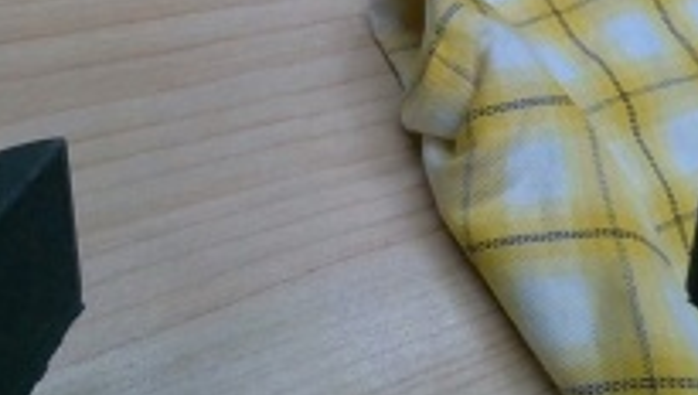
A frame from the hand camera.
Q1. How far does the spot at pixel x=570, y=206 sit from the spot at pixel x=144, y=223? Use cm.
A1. around 8.7 cm

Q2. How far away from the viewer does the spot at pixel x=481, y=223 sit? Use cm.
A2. around 15.6 cm

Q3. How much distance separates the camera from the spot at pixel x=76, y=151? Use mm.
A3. around 152 mm

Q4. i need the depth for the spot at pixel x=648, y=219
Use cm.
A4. around 16.1 cm

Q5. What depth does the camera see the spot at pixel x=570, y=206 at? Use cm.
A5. around 15.5 cm

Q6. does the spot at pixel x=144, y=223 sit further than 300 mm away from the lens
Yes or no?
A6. no

